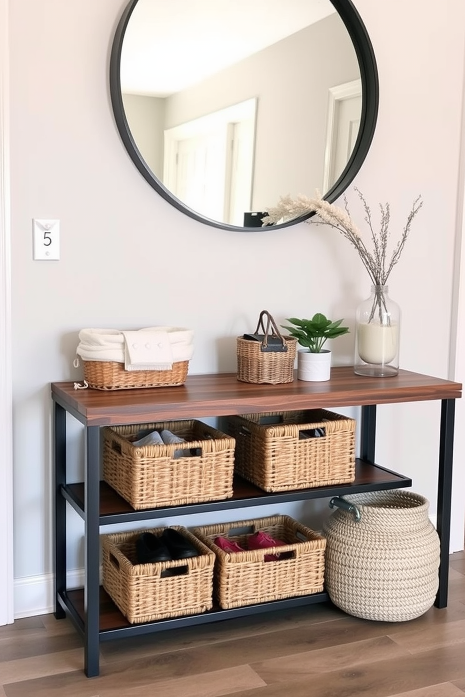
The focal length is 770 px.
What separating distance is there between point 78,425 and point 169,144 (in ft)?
2.93

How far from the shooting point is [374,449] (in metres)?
2.74

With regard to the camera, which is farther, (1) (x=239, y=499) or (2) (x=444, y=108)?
(2) (x=444, y=108)

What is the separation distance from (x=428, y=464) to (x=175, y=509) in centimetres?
126

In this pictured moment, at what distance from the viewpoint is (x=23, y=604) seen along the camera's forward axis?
2.31 metres

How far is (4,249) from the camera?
84.4 inches

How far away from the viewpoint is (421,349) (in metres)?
2.84

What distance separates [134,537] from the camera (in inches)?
93.2

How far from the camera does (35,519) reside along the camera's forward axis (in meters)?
2.31

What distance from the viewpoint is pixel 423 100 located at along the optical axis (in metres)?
2.70

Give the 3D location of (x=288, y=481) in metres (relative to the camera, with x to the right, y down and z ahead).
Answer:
(0.16, 0.38, 2.22)

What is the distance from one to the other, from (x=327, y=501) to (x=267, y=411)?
0.77m

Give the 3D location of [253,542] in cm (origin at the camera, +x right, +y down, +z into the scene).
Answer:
(7, 60, 238)

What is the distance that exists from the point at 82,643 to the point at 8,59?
5.35 feet

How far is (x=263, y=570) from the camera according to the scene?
7.19 ft

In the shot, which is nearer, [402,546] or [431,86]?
[402,546]

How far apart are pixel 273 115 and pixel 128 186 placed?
549mm

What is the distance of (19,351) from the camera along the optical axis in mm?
2221

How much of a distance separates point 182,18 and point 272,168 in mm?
527

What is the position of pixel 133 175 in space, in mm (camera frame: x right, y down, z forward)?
(-297, -518, 2299)

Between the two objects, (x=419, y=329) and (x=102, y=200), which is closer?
(x=102, y=200)
